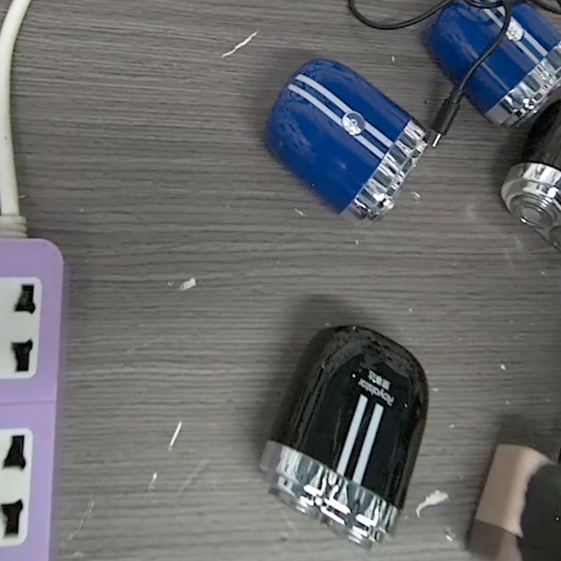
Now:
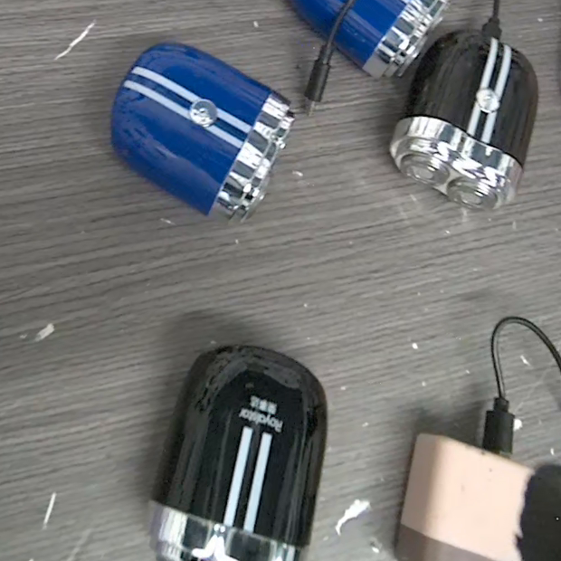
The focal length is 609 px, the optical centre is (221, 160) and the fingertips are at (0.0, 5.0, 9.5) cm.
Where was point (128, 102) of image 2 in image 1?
[288, 102]
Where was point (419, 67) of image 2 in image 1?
[536, 122]
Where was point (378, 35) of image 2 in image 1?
[506, 88]
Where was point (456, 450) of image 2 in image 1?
[538, 462]
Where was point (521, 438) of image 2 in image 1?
out of view
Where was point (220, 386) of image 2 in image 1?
[342, 358]
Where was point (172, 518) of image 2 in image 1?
[291, 457]
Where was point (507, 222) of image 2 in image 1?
out of view
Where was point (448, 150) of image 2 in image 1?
[559, 198]
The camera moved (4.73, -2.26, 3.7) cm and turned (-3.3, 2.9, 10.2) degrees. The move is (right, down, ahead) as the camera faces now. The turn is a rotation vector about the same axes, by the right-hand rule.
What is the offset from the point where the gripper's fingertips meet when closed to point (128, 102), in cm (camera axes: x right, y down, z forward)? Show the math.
Same point in image 1: (288, 102)
Lens distortion: small
With the camera's turn undone = (288, 102) rotated by (3.3, -2.9, -10.2) degrees = (243, 59)
Parallax in x = 243 - 128 = 115 px
Pixels from centre = 243 - 221 = 22 px
Depth = (focal length * move right - pixels from centre * move ahead) / parallax = (609 * 4.73 - 22 * 3.7) / 115 = (2880.57 - 81.4) / 115 = 2799.17 / 115 = 24.3 cm
Right of the camera = (x - centre x) * depth / focal length = (128 - 221) * 24.3 / 609 = -3.7 cm
Down from the camera = (y - centre y) * depth / focal length = (102 - 160) * 24.3 / 609 = -2.3 cm
From the fingertips = (right, down, depth) - fingertips = (-3.7, -2.3, 24.3) - (0.0, 5.0, 9.5) = (-3.7, -7.3, 14.8) cm
Is that point where the fingertips would close? no
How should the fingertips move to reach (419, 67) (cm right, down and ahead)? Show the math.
Same point in image 1: (536, 122)
Lens distortion: small
With the camera's turn undone = (536, 122) rotated by (3.3, -2.9, -10.2) degrees = (486, 36)
Parallax in x = 486 - 419 = 67 px
Pixels from centre = 486 - 221 = 265 px
Depth = (focal length * move right - pixels from centre * move ahead) / parallax = (609 * 4.73 - 265 * 3.7) / 67 = (2880.57 - 980.5) / 67 = 1900.07 / 67 = 28.4 cm
Right of the camera ~ 9.2 cm
Down from the camera ~ -4.0 cm
From the fingertips = (right, down, depth) - fingertips = (9.2, -4.0, 28.4) - (0.0, 5.0, 9.5) = (9.2, -9.0, 18.9) cm
Is that point where the fingertips would close? no
